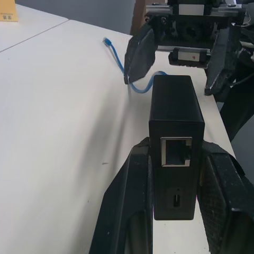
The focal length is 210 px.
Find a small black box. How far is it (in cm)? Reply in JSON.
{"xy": [176, 143], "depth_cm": 7.9}
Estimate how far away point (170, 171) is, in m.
0.082
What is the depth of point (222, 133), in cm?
31.1
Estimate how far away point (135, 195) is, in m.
0.062
